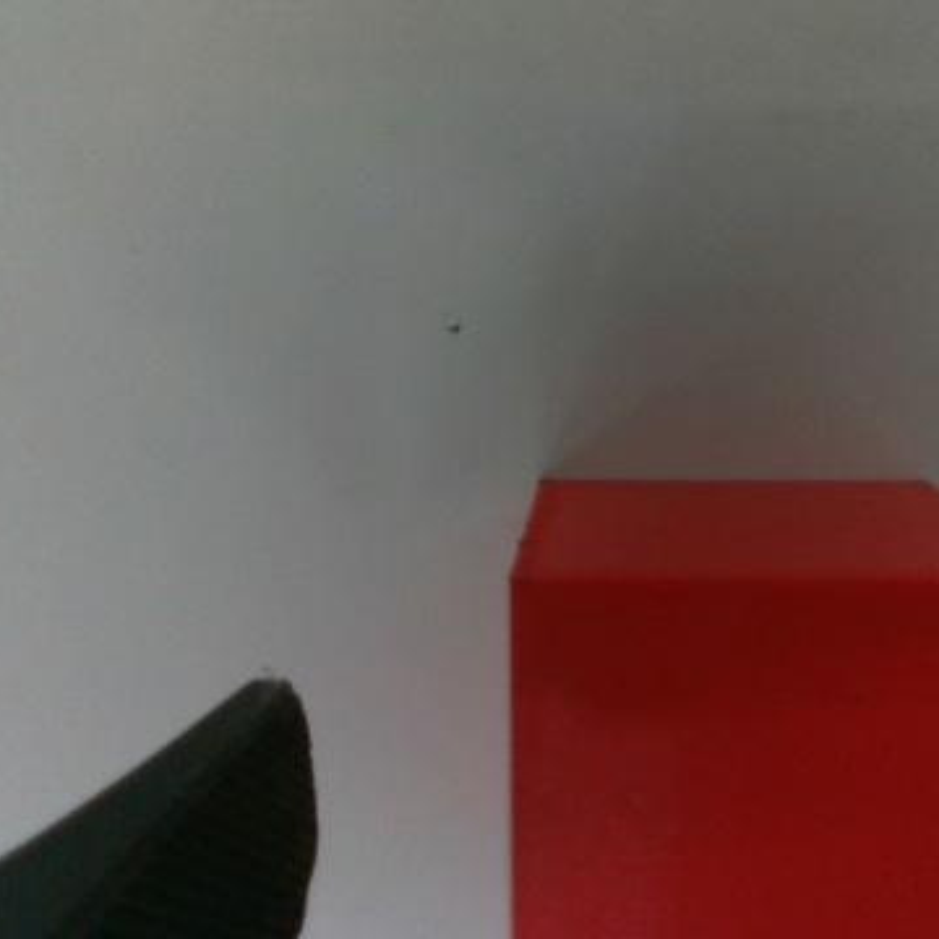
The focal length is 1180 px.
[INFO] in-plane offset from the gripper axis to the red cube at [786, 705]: right: 10 millimetres, then up: 12 millimetres
